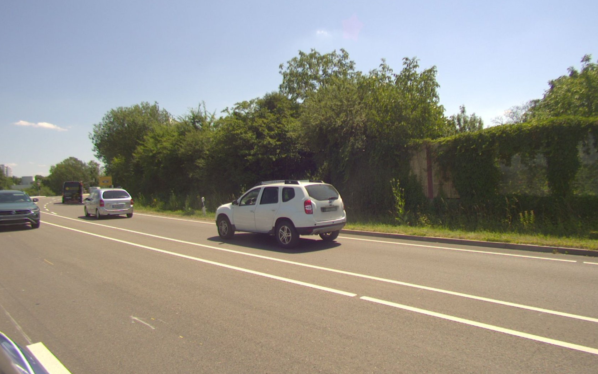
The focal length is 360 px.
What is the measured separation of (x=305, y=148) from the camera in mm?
19618

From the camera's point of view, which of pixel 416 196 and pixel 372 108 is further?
pixel 372 108

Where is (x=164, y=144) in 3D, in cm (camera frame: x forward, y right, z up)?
(3214, -1197, 372)

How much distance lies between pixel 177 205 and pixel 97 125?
2533 cm

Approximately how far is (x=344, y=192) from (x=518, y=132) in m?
6.71

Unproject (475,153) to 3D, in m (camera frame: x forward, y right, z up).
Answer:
(11.56, 5.78, 1.06)

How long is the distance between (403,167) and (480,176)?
2.86 meters

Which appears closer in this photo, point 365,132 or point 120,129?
point 365,132

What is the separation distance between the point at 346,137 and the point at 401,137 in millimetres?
2345

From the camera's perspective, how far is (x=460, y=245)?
8.43m

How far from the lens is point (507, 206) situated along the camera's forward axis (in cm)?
1089

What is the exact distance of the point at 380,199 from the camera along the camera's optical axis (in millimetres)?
8072

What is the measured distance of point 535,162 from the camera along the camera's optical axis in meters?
10.7

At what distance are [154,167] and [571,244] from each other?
34834mm

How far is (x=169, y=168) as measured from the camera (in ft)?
105

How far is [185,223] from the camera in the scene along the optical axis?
15.4 meters

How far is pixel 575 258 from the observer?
665cm

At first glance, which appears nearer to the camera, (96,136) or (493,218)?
(493,218)

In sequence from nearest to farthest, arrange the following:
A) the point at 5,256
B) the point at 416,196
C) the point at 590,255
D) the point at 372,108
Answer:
the point at 590,255
the point at 5,256
the point at 416,196
the point at 372,108

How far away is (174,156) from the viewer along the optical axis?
31.3m

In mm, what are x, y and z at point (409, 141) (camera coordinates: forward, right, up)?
(13273, 4142, 1645)

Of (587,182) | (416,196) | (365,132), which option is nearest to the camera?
(587,182)

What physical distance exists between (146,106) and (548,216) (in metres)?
45.4
